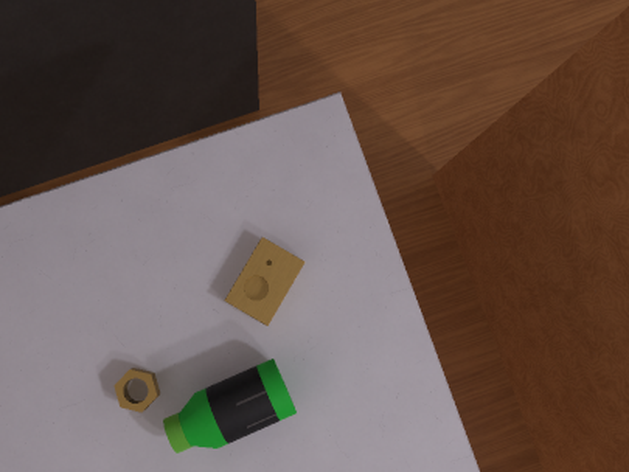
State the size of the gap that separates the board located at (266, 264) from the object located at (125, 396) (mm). About 86 mm
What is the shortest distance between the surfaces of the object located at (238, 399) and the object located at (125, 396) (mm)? About 18 mm
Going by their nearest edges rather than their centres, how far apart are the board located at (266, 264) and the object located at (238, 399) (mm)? About 27 mm
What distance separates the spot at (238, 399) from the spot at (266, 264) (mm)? About 115 mm
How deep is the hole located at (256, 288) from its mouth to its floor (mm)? About 6 mm
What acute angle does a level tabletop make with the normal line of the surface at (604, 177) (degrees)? About 0°
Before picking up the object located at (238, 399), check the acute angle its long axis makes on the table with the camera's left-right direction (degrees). About 24°
